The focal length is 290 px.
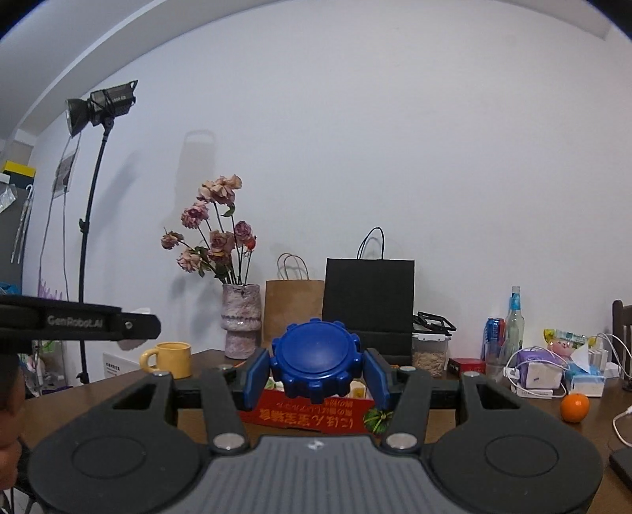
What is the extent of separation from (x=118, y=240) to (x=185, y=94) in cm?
81.8

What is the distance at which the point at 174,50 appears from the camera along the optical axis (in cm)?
122.2

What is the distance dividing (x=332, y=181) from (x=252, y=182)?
305 mm

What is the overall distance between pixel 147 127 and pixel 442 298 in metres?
1.60

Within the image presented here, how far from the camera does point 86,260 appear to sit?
1290 millimetres

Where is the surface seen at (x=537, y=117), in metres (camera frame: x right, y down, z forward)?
(0.843, -0.641, 0.745)

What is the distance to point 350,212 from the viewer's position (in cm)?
92.8

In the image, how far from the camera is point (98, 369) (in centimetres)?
123.6

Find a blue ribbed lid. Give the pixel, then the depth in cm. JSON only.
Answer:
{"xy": [316, 362], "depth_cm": 14.0}

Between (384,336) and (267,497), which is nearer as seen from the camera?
(267,497)

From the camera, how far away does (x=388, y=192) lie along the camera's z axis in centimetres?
89.8

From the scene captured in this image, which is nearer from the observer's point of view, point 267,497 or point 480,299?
point 267,497

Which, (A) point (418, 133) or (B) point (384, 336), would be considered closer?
(B) point (384, 336)

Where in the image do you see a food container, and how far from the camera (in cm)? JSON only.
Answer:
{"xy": [431, 352], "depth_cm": 75.7}

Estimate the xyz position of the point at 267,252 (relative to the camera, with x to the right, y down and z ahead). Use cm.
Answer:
(-17.1, -11.2, 99.8)

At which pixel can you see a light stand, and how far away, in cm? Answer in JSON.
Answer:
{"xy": [83, 238], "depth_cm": 81.9}

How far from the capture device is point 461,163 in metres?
0.83

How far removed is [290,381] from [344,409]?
32.7 cm

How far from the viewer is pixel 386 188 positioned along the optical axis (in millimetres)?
898

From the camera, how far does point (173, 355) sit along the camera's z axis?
63.5 centimetres
